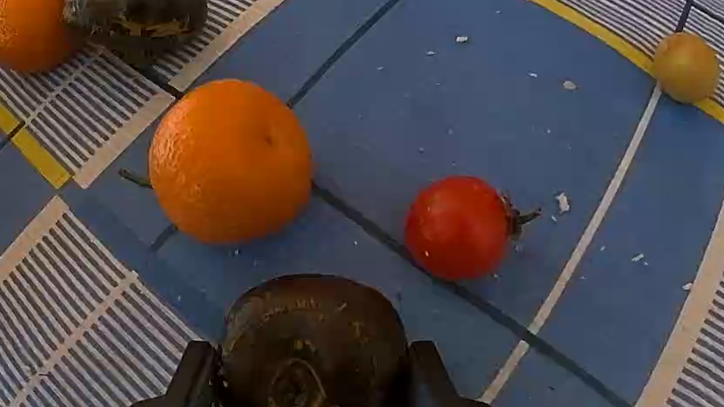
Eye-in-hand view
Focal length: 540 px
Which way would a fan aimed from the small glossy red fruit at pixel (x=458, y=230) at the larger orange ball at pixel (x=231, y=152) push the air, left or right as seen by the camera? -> left
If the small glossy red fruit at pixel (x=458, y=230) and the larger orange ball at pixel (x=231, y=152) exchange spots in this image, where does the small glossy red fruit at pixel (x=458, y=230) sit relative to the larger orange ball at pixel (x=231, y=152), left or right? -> left
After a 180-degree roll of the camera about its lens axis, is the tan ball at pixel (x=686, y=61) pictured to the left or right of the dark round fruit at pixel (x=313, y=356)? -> left
